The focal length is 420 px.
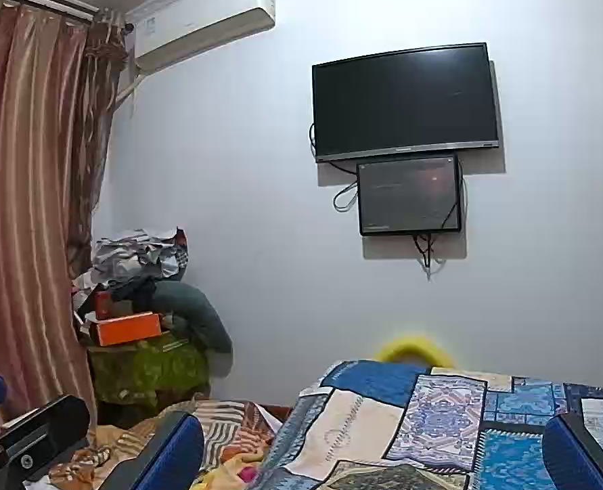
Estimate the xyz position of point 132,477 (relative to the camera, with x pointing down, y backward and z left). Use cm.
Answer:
(5.5, -8.6, 4.4)

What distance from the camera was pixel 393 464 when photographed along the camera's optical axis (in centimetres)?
65.9

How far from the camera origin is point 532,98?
1.399 metres

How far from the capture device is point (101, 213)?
231.6cm

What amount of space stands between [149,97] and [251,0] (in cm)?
83.6

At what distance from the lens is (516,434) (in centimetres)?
69.5

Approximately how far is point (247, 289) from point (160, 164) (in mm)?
864

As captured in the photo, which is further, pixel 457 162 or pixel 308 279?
pixel 308 279

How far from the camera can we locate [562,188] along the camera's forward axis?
1363mm

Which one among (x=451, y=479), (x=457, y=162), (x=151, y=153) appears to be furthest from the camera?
(x=151, y=153)

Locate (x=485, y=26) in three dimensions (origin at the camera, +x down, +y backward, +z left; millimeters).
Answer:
(-949, -1464, -717)

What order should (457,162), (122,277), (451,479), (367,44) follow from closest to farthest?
(451,479), (457,162), (367,44), (122,277)

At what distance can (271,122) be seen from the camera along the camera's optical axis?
1.889m

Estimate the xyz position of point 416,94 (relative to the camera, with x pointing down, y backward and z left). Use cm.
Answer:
(-60.6, -153.6, -43.0)

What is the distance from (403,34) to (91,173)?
1790mm

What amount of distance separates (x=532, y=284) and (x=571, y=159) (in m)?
0.524

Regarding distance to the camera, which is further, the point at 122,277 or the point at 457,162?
the point at 122,277

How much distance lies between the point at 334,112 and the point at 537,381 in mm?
1284

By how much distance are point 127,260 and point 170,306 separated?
319 millimetres

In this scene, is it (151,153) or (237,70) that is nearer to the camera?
(237,70)

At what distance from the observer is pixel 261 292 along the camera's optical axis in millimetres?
1925

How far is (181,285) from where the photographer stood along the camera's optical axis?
1.853 meters

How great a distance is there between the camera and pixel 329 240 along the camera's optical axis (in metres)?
1.777
